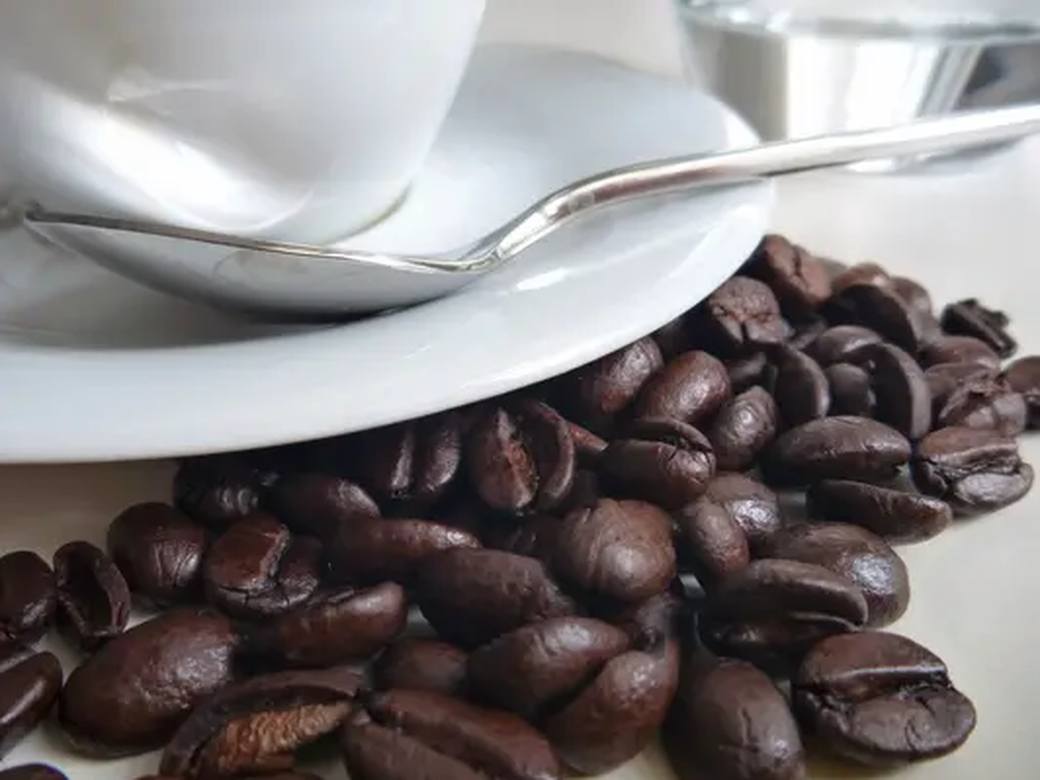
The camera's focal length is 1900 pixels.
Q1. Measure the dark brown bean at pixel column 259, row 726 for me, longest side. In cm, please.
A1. 1.2 cm

